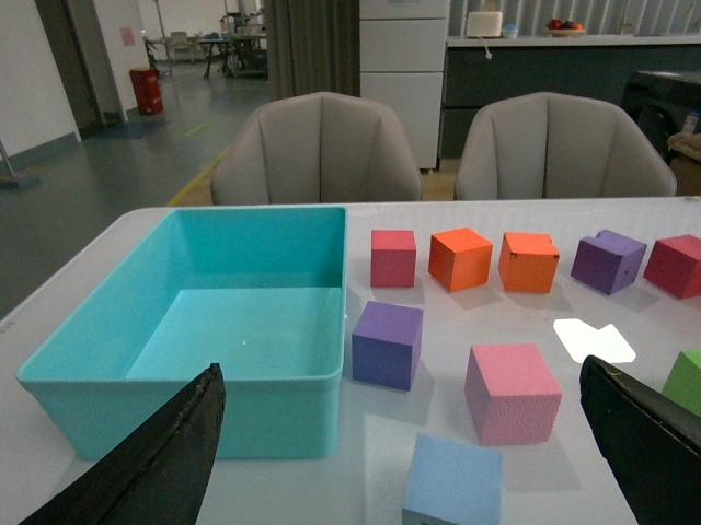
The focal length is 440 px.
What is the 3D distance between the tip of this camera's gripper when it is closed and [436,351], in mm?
400

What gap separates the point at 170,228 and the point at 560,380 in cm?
49.6

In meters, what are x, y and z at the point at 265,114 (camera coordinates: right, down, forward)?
(-0.201, -0.370, 1.040)

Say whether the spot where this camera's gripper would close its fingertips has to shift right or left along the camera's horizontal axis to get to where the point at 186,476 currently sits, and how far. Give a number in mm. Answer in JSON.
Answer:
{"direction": "left", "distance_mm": 39}

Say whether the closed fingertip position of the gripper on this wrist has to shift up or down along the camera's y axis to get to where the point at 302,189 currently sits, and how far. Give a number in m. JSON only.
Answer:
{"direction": "up", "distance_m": 0.217}

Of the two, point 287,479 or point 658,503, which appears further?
point 287,479

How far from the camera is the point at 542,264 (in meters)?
0.553

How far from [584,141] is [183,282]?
0.951m

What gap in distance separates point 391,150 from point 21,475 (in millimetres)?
847

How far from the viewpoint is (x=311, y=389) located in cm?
31.2

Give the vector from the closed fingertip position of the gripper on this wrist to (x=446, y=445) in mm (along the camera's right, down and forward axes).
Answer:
(59, 103, 205)

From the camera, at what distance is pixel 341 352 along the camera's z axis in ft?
1.065

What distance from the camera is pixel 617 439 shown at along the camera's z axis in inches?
3.42

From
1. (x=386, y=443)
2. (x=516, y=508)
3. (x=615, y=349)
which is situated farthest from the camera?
(x=615, y=349)

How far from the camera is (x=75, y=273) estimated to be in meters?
0.657

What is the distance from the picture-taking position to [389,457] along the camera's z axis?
14.50 inches

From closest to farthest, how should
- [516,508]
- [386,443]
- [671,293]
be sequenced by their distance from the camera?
[516,508]
[386,443]
[671,293]

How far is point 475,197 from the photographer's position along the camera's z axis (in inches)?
38.93

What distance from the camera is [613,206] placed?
2.777 feet

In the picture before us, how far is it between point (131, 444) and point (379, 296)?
1.684 feet

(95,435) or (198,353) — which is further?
(198,353)

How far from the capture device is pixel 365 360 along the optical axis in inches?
16.64

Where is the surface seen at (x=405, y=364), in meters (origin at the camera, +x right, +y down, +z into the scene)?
(0.052, 0.090, 0.411)

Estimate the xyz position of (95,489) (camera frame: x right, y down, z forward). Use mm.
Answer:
(-38, 33, 65)

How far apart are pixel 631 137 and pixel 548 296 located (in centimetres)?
66.6

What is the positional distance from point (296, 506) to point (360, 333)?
154 mm

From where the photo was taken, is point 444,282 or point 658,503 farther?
point 444,282
